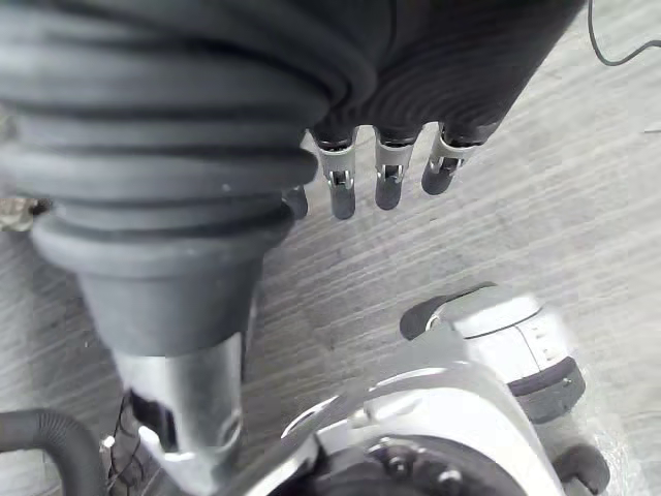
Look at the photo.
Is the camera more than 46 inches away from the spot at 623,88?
No

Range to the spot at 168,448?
Around 9.4 centimeters

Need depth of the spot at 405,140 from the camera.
Around 14.4 centimeters

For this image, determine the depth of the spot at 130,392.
Around 8.4 centimeters

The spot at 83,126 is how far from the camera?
Around 4.0 centimeters

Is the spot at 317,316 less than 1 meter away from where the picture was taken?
Yes

